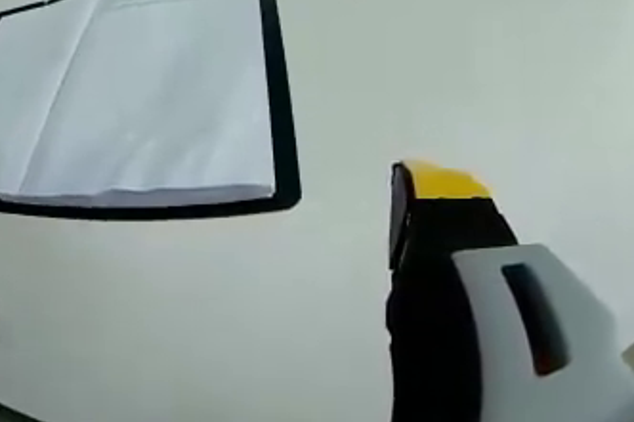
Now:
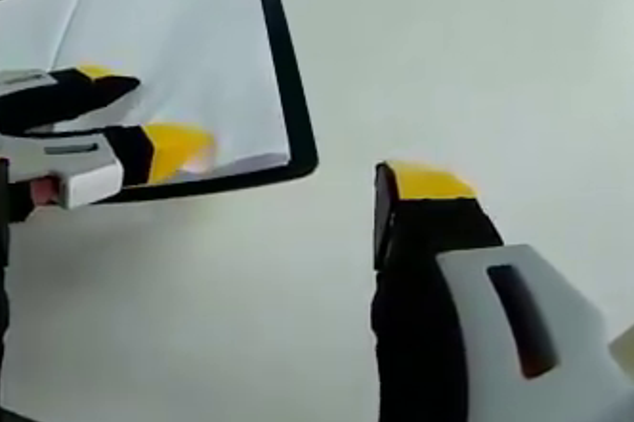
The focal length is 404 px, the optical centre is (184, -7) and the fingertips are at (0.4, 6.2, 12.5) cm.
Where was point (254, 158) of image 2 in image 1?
[243, 187]
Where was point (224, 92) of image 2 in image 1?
[221, 119]
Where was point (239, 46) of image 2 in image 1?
[238, 76]
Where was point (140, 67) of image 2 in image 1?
[143, 92]
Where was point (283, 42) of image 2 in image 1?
[280, 75]
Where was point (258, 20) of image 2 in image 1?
[258, 52]
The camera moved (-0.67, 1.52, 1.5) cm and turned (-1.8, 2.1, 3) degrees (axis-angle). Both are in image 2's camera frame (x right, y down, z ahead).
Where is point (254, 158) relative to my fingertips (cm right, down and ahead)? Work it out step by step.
Match in image 1: (243, 187)
Lens distortion: large, but it has little effect on this depth
With the camera's turn undone = (243, 187) rotated by (1.8, -2.1, -3) degrees = (237, 168)
Disparity in x = 237 - 254 = -17 px
Pixels from centre = 237 - 184 = 53 px
Depth = (focal length * move right - pixels from centre * move ahead) / disparity = (404 * (-0.67) - 53 * 1.5) / (-17) = (-270.68 - 79.5) / (-17) = -350.18 / (-17) = 20.6 cm
Right of the camera ~ 3.8 cm
Down from the camera ~ 9.0 cm
Offset = (right, down, depth) - fingertips = (3.8, 9.0, 20.6) - (0.4, 6.2, 12.5) = (3.4, 2.8, 8.1) cm
Is that point where the fingertips would close? no
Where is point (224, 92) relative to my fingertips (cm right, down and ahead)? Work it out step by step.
Match in image 1: (221, 119)
Lens distortion: too large to triangulate
Estimated depth ~ 25.1 cm
Right of the camera ~ 2.6 cm
Down from the camera ~ 6.3 cm
Offset = (right, down, depth) - fingertips = (2.6, 6.3, 25.1) - (0.4, 6.2, 12.5) = (2.2, 0.1, 12.6) cm
Is that point where the fingertips would close? no
